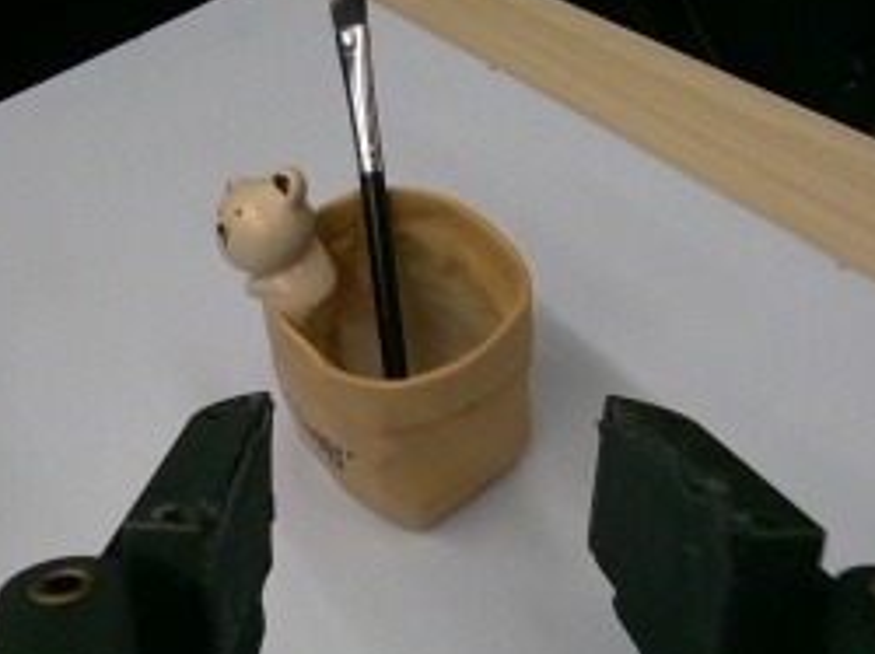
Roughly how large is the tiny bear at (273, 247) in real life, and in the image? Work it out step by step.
Physical size ≈ 3.7 cm
Opposite edges: (253, 181), (295, 318)
Apparent size = √((295 - 253)² + (318 - 181)²) = 143 px
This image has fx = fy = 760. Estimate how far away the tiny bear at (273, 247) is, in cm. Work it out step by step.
Distance = focal length × physical size / apparent size = 760 × 3.7 / 143 = 19.7 cm
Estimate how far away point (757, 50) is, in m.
1.231
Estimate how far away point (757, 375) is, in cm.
25.7
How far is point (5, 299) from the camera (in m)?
0.353
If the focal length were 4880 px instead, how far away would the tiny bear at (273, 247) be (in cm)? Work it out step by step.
Distance = focal length × physical size / apparent size = 4880 × 3.7 / 143 = 126.3 cm
